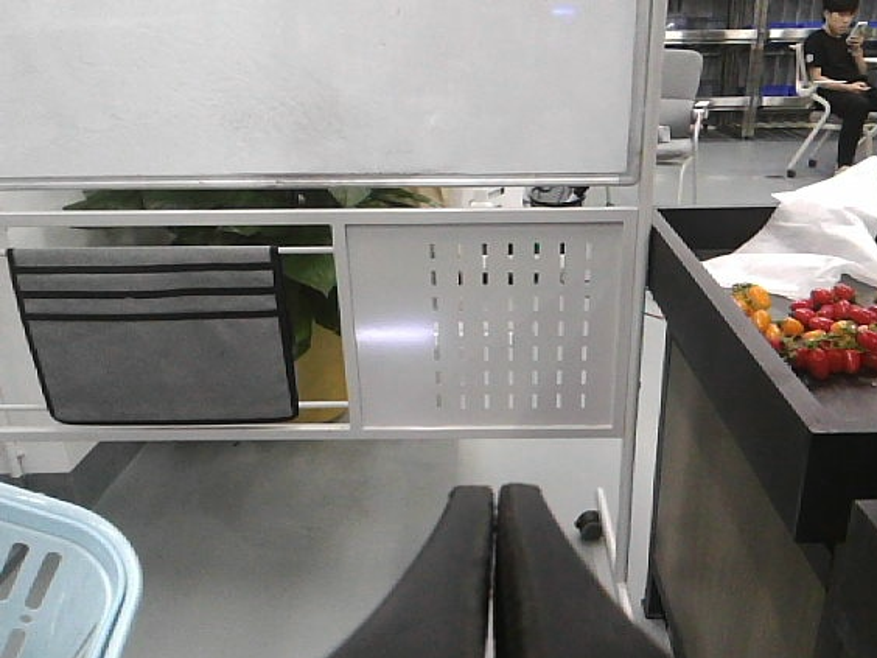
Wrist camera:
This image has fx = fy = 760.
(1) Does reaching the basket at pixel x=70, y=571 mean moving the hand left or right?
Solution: left
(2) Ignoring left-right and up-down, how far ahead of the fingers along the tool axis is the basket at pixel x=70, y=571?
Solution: approx. 22.2 centimetres
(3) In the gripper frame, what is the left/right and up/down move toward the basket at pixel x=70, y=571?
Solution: 21.1 centimetres to the left / 17.1 centimetres down
